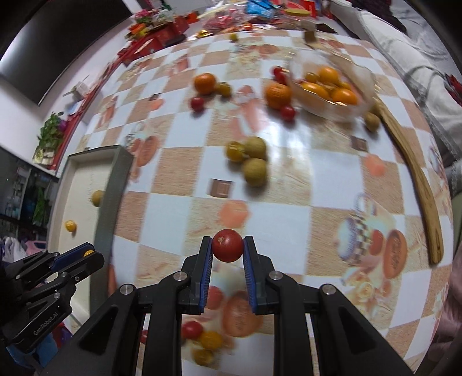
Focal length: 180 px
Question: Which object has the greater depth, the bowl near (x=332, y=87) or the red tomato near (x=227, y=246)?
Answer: the bowl

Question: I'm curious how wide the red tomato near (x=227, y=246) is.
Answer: about 0.8 inches

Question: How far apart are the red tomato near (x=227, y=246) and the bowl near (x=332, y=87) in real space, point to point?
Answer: about 8.8 inches

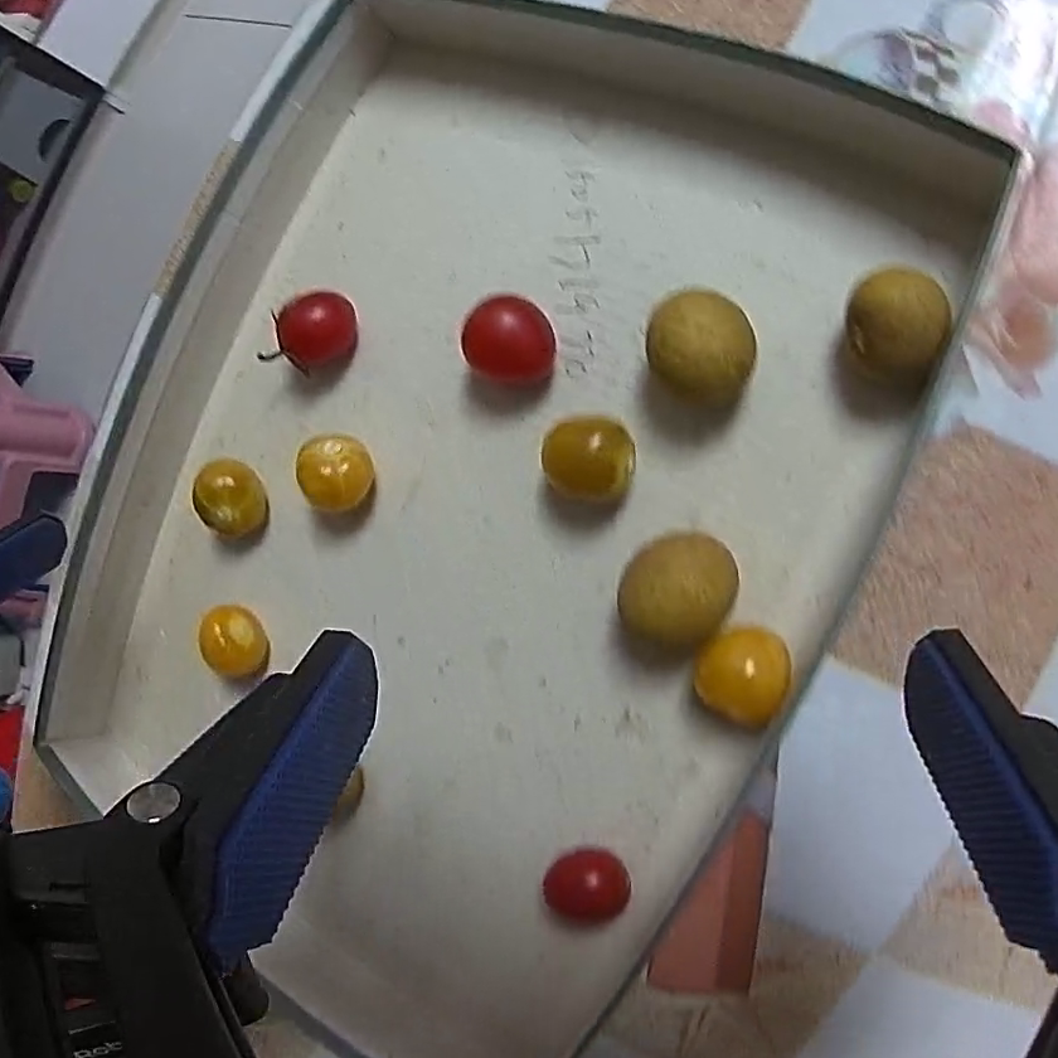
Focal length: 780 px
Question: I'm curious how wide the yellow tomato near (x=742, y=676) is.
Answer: about 0.9 inches

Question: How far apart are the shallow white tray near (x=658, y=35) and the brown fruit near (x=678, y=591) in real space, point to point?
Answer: about 5.4 inches

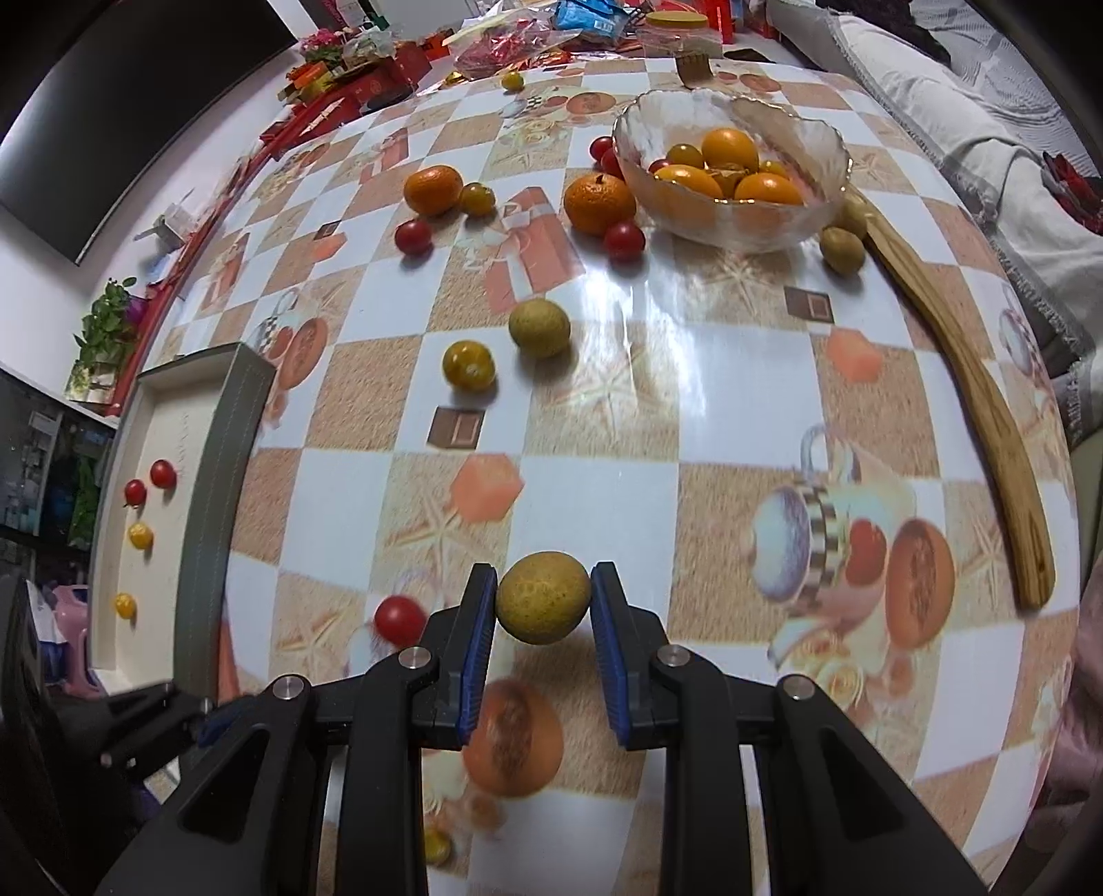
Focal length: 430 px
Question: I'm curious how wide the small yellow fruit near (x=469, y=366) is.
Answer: about 0.9 inches

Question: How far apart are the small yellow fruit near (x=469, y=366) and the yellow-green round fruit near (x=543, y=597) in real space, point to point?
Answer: about 4.2 inches

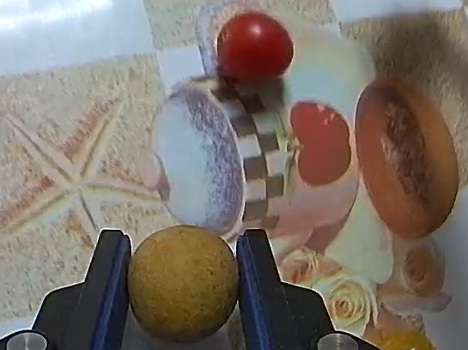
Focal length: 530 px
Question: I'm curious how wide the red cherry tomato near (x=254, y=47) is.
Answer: about 0.9 inches

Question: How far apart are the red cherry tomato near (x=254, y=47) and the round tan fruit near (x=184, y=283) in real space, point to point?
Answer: about 2.8 inches

